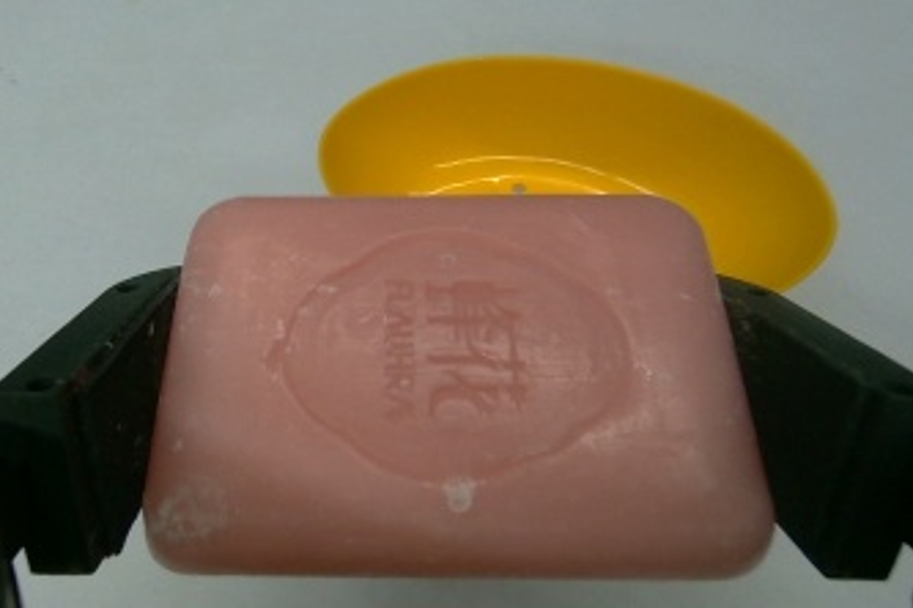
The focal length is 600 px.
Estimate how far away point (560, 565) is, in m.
0.067
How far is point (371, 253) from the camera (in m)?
0.081
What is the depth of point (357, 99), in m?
0.172
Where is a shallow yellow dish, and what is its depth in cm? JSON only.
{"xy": [514, 124], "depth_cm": 17.9}
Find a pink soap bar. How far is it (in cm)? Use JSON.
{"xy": [453, 406], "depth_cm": 7.1}
